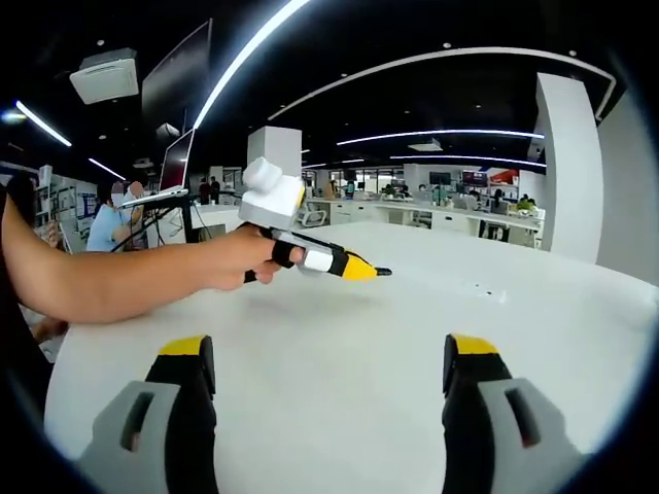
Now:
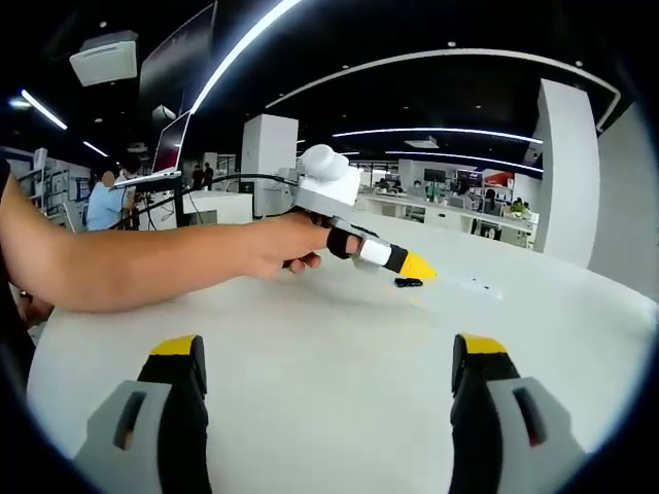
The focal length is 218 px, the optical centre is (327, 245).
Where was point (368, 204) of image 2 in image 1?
[375, 211]
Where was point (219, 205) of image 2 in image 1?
[227, 219]
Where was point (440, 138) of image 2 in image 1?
[443, 140]
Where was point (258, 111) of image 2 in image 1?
[261, 123]
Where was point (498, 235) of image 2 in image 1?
[506, 234]
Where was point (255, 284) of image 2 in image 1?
[263, 300]
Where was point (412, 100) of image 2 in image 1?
[412, 104]
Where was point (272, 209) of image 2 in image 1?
hidden
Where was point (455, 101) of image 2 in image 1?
[455, 102]
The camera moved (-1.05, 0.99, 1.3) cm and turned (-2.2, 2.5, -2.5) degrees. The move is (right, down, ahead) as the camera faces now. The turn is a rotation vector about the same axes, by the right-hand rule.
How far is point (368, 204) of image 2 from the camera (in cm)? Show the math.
Same point in image 1: (375, 211)
Lens distortion: small
With the camera's turn undone = (375, 211) rotated by (2.2, -2.5, 2.5) degrees = (367, 205)
Shift in x = 367 - 368 = -1 px, too small to triangulate
Estimated depth ≈ 271.5 cm
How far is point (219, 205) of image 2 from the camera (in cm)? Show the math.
Same point in image 1: (227, 219)
Lens distortion: too large to triangulate
Estimated depth ≈ 186.0 cm
